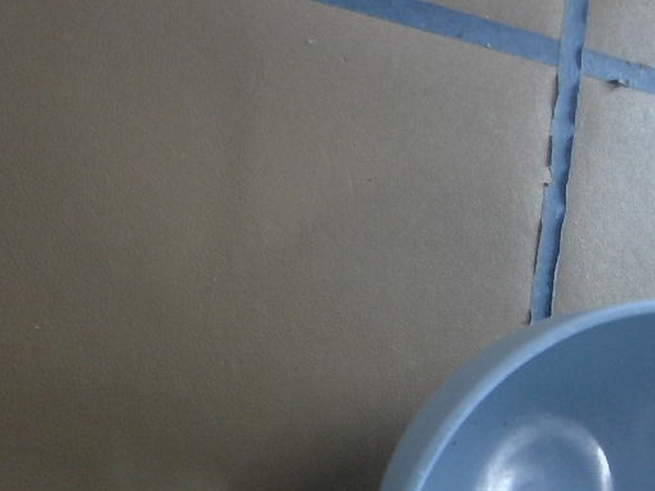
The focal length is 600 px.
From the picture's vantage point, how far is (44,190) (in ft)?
0.54

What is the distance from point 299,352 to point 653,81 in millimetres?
165

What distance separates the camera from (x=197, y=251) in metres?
0.17

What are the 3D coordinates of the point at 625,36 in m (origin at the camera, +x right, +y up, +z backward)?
(0.110, 0.077, -0.219)

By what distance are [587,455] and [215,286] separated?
131 mm

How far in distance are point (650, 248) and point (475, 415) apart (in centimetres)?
9.8

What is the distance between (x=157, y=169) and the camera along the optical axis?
6.76 inches

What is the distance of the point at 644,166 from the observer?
0.22m

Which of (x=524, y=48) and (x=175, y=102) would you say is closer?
(x=175, y=102)

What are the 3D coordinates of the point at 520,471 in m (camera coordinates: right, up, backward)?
(0.061, -0.071, -0.190)

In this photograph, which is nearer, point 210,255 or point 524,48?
point 210,255

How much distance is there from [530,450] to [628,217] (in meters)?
0.09

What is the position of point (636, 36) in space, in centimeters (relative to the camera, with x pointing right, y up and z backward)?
(11.4, 7.7, -22.1)

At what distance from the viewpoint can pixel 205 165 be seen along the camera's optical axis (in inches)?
6.91

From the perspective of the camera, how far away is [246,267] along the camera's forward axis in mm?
178

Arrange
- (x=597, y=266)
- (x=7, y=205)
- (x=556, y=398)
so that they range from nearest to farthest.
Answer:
(x=7, y=205)
(x=556, y=398)
(x=597, y=266)

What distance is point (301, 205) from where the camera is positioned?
183 millimetres

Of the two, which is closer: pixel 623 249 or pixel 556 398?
pixel 556 398

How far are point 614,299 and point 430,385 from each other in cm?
7.8

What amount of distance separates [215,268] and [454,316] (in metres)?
0.08

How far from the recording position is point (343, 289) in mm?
186

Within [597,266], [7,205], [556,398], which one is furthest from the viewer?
[597,266]

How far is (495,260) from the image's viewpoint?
7.95 inches
